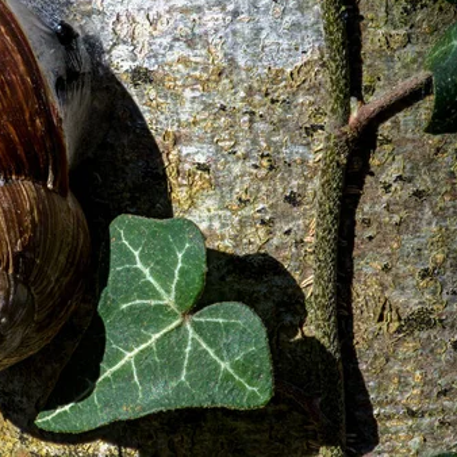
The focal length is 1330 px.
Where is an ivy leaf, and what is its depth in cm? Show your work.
Location: (162, 337)
Endpoints: (127, 418), (200, 234)
Size in the image = √((200 - 127)² + (418 - 234)²) = 198 px
Physical size ≈ 1.9 cm
Depth = focal length · physical size / size in the image = 1330 · 1.9 / 198 = 12.8 cm
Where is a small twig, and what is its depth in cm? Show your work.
Location: (390, 104)
Endpoints: (346, 131), (431, 77)
Size in the image = √((431 - 346)² + (131 - 77)²) = 101 px
Physical size ≈ 1.0 cm
Depth = focal length · physical size / size in the image = 1330 · 1.0 / 101 = 13.2 cm
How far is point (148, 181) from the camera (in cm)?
13.8
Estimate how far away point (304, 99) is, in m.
0.133
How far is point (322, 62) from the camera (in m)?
0.132
